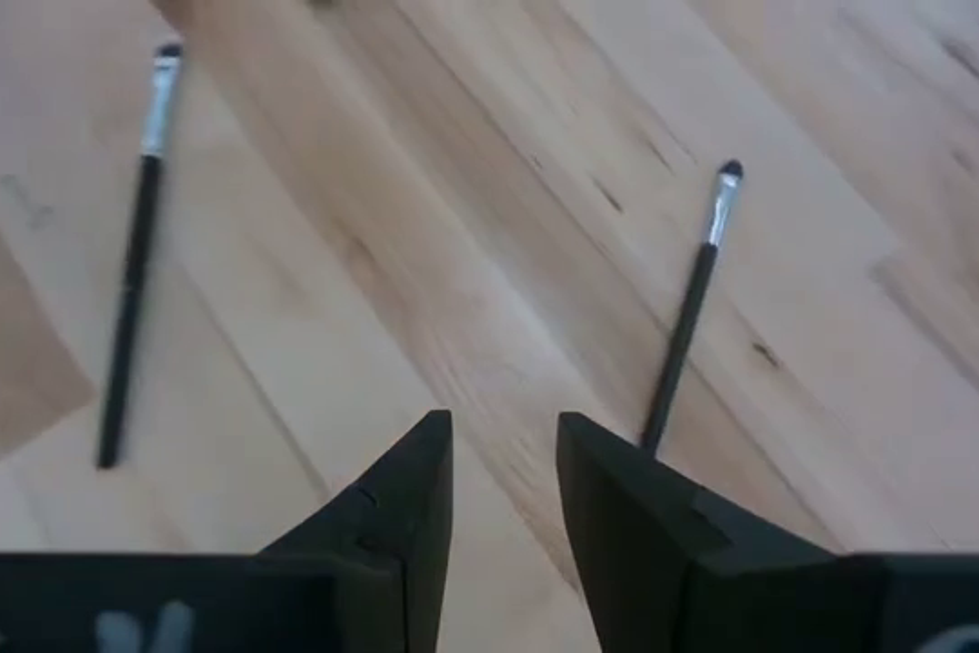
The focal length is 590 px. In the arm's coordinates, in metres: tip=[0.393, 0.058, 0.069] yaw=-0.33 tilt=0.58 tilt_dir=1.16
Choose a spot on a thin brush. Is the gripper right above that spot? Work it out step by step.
Thin brush: at (688, 309)
Where the gripper would land: (467, 442)
Gap right in the picture ~ 0.076 m
Gap up in the picture ~ 0.045 m
Picture right, in the arm's axes = (cos(yaw), sin(yaw)) = (cos(-0.33), sin(-0.33)) = (0.946, -0.324)
Picture up, in the arm's axes = (-sin(yaw), cos(yaw)) = (0.324, 0.946)
Move = gap right * picture right + gap up * picture up = 0.076 * (0.946, -0.324) + 0.045 * (0.324, 0.946) = (0.086, 0.018) m
New position = tip + move = (0.393, 0.058) + (0.086, 0.018) = (0.479, 0.076) m
Distance to move = sqrt(0.086**2 + 0.018**2) = 0.088 m
Lined up (within 0.02 m)? 0.088 >= 0.02, so no
